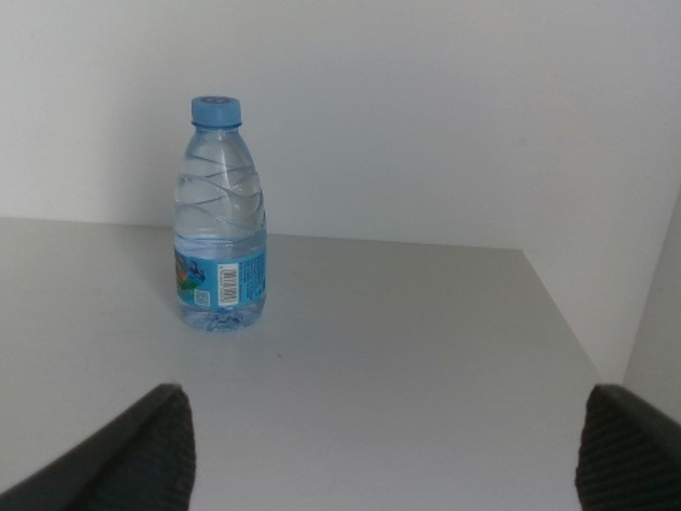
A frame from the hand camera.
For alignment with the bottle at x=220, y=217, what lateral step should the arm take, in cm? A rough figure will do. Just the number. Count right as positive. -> -11
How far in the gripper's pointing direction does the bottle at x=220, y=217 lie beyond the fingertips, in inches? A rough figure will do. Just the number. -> 13
